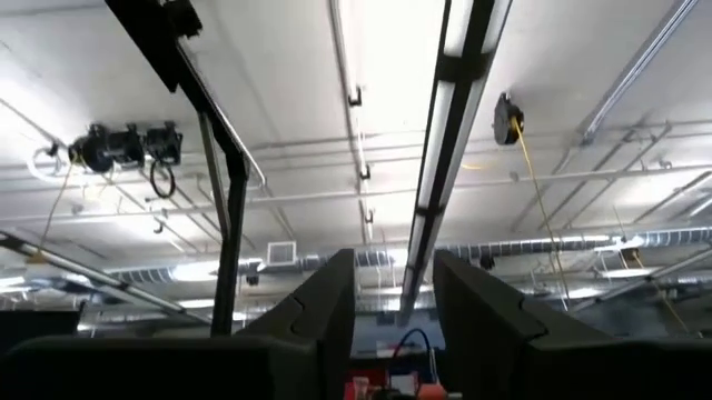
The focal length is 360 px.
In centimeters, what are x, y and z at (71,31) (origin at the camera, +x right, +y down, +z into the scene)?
(-162.4, -96.8, 201.9)

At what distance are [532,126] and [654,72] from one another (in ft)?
2.827

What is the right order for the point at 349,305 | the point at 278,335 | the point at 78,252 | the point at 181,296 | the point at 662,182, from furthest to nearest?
the point at 181,296 > the point at 78,252 > the point at 662,182 > the point at 349,305 > the point at 278,335

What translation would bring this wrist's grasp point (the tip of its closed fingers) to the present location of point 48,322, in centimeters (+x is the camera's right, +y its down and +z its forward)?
(-151.3, 57.0, 161.7)

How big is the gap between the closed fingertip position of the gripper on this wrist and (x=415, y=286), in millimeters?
4176

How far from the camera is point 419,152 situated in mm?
3148

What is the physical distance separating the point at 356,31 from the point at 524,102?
148.1cm

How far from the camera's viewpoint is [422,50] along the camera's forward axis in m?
2.247

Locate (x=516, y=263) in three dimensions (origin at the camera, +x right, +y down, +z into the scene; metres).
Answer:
(2.316, 0.903, 5.196)

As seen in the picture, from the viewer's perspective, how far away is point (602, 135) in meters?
3.168

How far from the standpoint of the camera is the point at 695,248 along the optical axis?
15.274ft

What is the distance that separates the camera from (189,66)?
0.679m

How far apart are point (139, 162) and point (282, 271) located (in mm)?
2424

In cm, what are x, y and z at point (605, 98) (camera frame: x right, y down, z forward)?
(193.6, -80.8, 277.0)

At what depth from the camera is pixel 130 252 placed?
4.439m

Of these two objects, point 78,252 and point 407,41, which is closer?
point 407,41

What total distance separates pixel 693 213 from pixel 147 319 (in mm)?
7425

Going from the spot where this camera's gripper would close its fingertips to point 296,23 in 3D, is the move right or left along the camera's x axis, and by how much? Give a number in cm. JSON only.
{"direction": "left", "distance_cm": 36.3}

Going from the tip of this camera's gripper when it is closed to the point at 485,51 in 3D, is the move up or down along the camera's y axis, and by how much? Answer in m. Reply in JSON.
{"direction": "up", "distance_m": 0.566}

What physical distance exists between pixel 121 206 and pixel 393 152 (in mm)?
2737

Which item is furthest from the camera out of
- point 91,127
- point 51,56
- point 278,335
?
point 91,127

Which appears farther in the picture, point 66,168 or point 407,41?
point 66,168

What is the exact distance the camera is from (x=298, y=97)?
8.401 ft

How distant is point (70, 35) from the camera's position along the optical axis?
2032 mm

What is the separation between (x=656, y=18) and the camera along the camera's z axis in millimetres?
2199

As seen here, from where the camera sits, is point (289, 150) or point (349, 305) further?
point (289, 150)

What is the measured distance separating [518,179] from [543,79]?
1.291m
